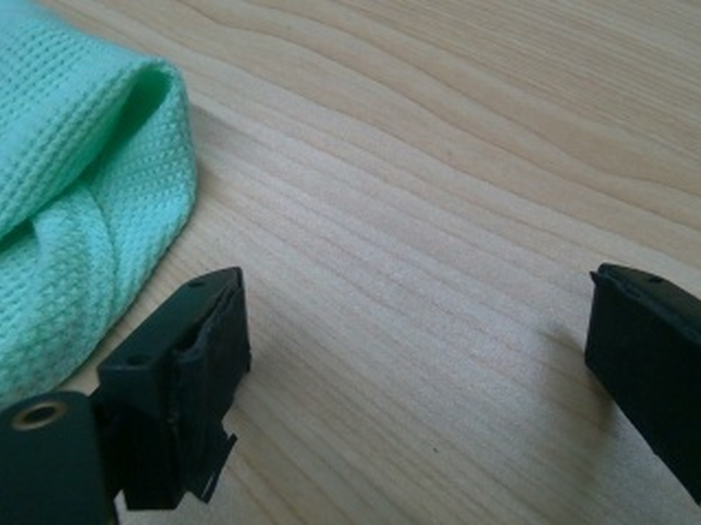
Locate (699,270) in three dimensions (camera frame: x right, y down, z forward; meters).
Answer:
(0.085, 0.002, 0.111)

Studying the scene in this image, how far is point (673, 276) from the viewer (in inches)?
4.35

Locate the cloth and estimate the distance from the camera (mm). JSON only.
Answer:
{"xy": [36, 219], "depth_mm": 113}

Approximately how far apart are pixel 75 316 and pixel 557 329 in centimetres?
10.6

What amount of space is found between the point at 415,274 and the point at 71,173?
85 mm

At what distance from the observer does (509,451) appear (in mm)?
94

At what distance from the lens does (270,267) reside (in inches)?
4.61

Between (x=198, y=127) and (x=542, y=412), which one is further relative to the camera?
(x=198, y=127)

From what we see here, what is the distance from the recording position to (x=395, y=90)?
145 millimetres

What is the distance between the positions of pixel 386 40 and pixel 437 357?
0.109 m

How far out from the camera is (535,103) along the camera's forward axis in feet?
0.459

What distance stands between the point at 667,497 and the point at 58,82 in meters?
0.161

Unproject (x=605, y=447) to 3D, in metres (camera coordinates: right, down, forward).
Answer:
(0.052, 0.037, 0.093)

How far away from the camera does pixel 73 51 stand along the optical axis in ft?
0.399

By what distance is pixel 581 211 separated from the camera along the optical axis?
0.395 feet

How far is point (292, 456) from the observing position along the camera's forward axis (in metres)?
0.096

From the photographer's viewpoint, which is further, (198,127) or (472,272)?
(198,127)
